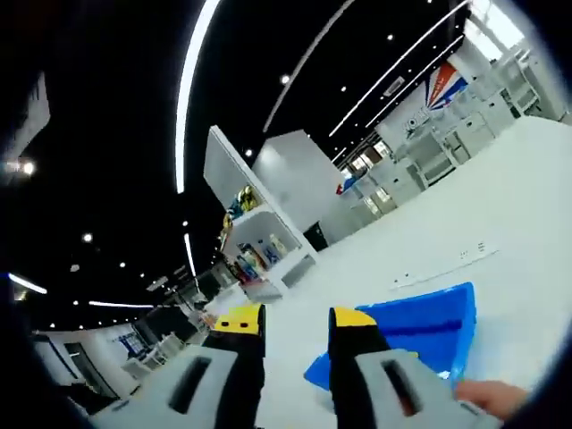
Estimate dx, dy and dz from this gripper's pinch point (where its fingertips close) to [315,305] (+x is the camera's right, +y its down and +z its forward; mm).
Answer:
(62, 278, 512)

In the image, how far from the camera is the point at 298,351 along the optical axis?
0.412 metres

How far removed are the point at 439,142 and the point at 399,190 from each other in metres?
0.805

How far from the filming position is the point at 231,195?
5.238ft

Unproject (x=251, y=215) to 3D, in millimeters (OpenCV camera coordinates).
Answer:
(-281, 4, 1190)

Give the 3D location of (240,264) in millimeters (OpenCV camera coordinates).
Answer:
(-415, 379, 1360)

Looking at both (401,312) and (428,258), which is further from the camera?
(428,258)

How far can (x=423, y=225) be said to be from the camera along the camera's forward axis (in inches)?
20.46

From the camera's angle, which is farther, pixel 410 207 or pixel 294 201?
pixel 294 201

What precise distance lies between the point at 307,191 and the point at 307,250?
1.821m

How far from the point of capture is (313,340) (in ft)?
1.401

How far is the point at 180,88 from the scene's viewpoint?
115.7 cm

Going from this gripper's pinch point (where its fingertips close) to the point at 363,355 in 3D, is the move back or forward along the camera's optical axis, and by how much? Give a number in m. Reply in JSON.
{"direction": "back", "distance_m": 0.076}

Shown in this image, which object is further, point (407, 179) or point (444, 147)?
point (407, 179)

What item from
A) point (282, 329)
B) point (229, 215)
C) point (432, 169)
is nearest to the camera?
point (282, 329)

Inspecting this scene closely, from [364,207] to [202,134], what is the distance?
2741mm

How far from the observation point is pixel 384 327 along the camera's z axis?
26.5 cm

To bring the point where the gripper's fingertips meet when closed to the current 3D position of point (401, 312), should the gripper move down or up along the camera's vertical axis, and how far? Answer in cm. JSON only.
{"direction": "down", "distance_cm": 9.6}

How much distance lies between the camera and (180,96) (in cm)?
123.9

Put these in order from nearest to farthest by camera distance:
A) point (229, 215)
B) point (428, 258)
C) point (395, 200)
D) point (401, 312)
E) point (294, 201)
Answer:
point (401, 312) < point (428, 258) < point (229, 215) < point (395, 200) < point (294, 201)

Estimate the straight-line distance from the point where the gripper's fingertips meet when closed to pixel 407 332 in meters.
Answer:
0.245

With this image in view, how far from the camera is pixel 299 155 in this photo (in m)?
3.327

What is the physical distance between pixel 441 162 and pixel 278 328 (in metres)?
2.172

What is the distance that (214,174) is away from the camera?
1654 mm

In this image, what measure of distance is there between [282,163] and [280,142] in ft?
1.713

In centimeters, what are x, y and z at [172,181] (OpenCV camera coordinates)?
(-210.4, -57.0, 268.3)

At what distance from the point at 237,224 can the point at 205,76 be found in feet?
6.142
